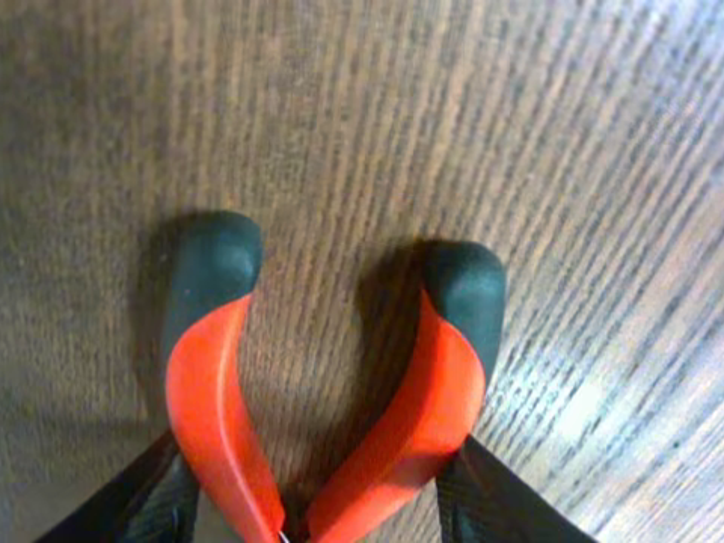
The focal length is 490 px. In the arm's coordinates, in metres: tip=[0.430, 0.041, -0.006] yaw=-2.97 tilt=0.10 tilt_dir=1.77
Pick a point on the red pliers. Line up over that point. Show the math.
Red pliers: at (412, 444)
Spot straight below the gripper: (311, 438)
Error right in the picture: about 0.017 m
Error up in the picture: about 0.011 m
Picture right, in the arm's axes = (cos(yaw), sin(yaw)) = (cos(-2.97), sin(-2.97)) = (-0.985, -0.171)
Picture up, in the arm's axes = (-sin(yaw), cos(yaw)) = (0.171, -0.985)
Move = error right * picture right + error up * picture up = 0.017 * (-0.985, -0.171) + 0.011 * (0.171, -0.985) = (-0.015, -0.014) m
New position = tip + move = (0.430, 0.041) + (-0.015, -0.014) = (0.415, 0.027) m
Length of the move = sqrt((-0.015)^2 + (-0.014)^2) = 0.021 m
Lined up before the move (within 0.02 m)? 0.021 >= 0.02, so no
